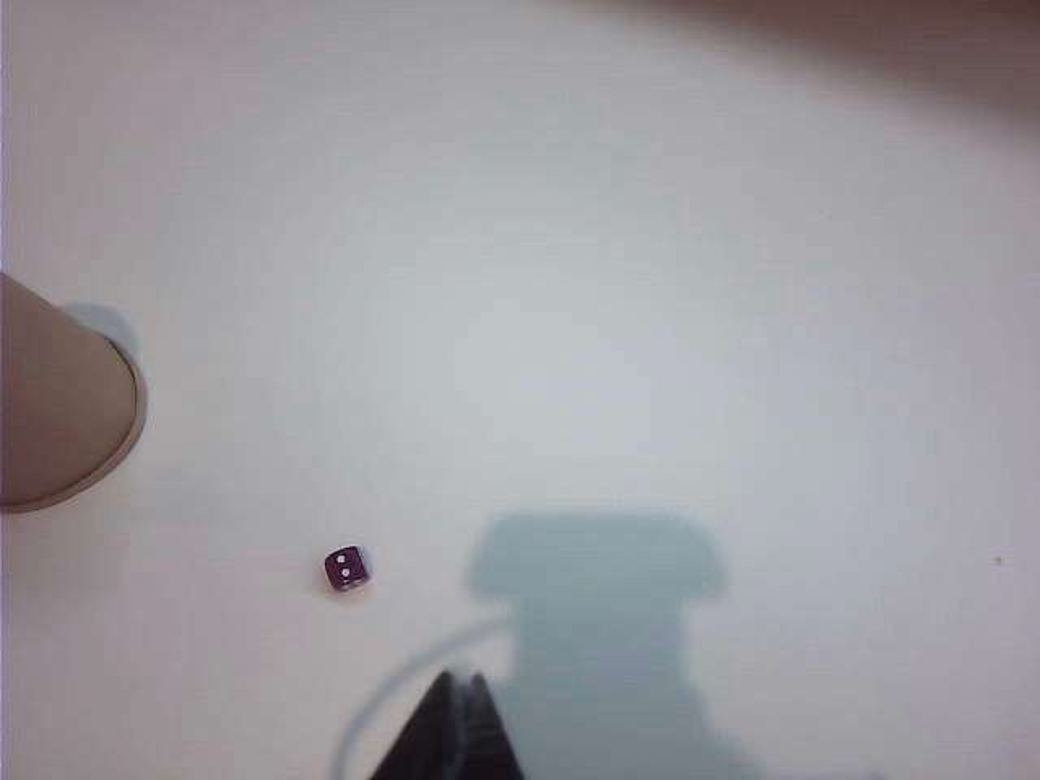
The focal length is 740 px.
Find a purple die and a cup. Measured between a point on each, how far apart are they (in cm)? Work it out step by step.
Purple die: at (345, 571), depth ≈ 25.5 cm
Cup: at (62, 415), depth ≈ 24.5 cm
Gap across the image ≈ 10.6 cm
Depth gap = 25.5 − 24.5 = 1.0 cm
Straight-line distance = √(gap across the image² + depth gap²) = √(10.6² + 1.0²) = 10.6 cm
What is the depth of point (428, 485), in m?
0.279
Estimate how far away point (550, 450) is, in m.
0.286
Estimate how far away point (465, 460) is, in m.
0.284
